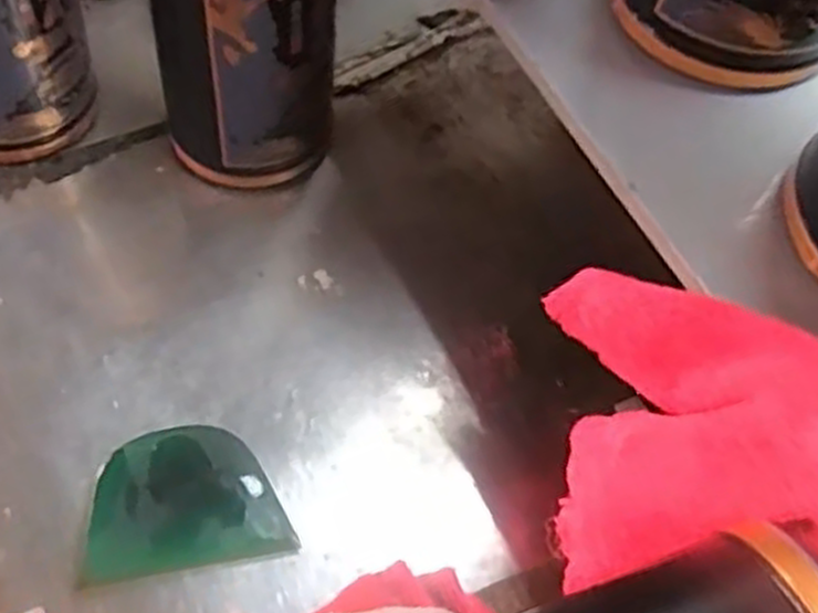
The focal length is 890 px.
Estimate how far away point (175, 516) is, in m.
0.341
